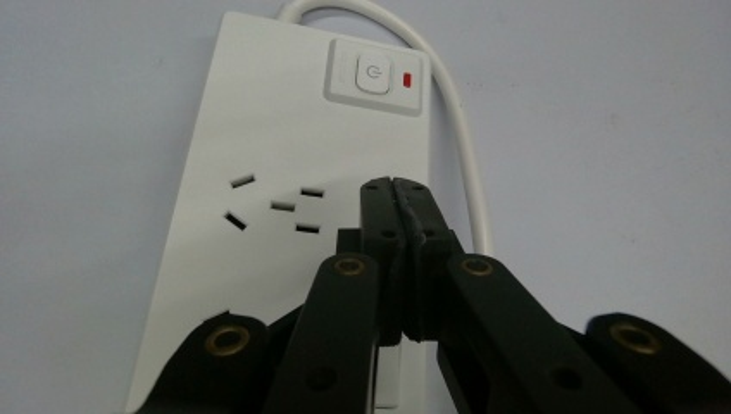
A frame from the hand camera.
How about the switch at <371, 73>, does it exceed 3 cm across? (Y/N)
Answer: N.
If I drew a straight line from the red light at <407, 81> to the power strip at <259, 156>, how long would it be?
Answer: Straight line: 6.6 cm.
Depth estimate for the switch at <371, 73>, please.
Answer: It's about 14.5 cm away.
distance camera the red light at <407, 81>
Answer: Around 14.9 cm.
